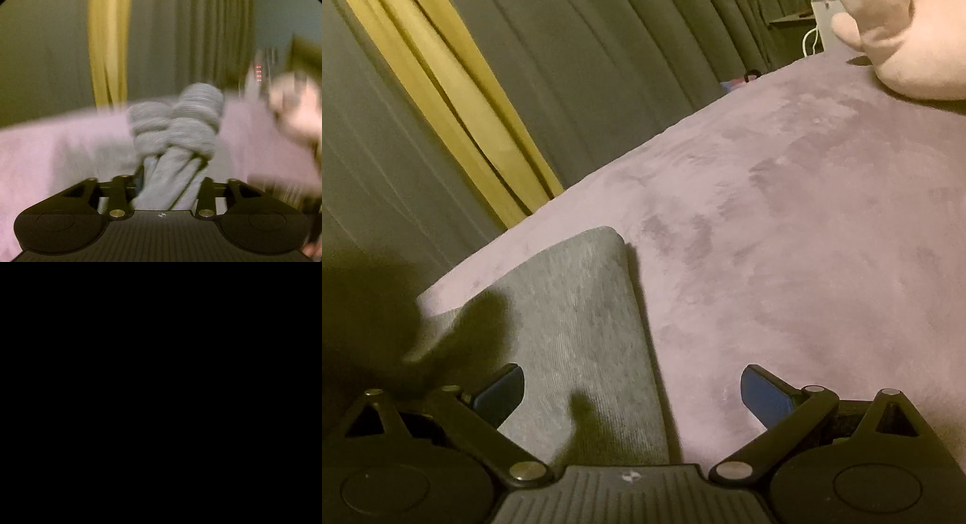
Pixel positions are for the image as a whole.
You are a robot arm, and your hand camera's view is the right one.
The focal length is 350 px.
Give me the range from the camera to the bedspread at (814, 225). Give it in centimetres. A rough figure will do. ~25 centimetres
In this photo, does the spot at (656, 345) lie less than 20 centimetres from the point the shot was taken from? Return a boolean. false
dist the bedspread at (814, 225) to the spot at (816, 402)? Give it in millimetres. ~199 millimetres
